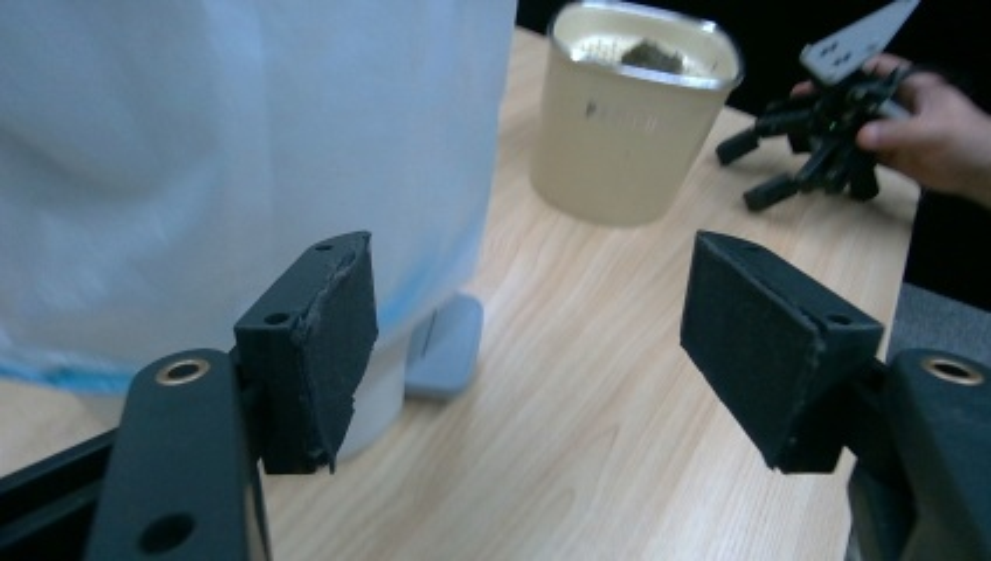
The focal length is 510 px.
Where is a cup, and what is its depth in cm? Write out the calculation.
Position in the image: (648, 104)
Opposite edges: (543, 104), (712, 126)
Size in the image = sqrt((712 - 543)^2 + (126 - 104)^2) = 170 px
Actual size ≈ 12.5 cm
Distance from the camera = focal length * actual size / size in the image = 510 * 12.5 / 170 = 37.5 cm
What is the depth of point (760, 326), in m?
0.083
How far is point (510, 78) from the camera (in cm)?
60.7
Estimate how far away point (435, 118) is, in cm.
15.8
